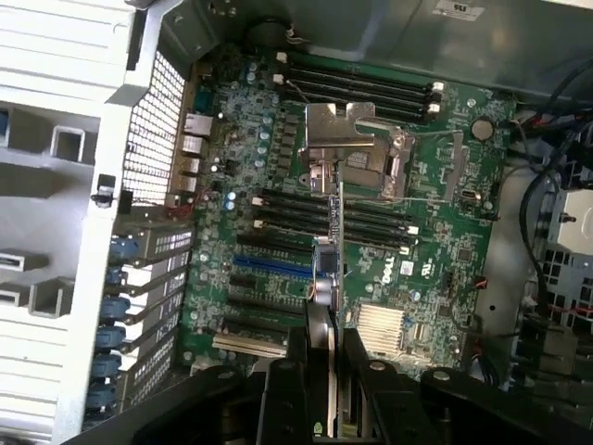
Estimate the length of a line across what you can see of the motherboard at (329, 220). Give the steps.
Actual size ≈ 28.8 cm
Edges: (194, 205), (488, 239)
Size in the image = √((488 - 194)² + (239 - 205)²) = 296 px
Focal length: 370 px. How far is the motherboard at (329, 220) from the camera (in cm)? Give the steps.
Depth = focal length × actual size / size in the image = 370 × 28.8 / 296 = 36.0 cm
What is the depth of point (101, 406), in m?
0.249
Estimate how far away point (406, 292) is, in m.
0.354
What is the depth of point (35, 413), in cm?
38.5
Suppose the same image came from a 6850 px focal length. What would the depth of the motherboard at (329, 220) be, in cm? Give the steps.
Depth = focal length × actual size / size in the image = 6850 × 28.8 / 296 = 666.5 cm
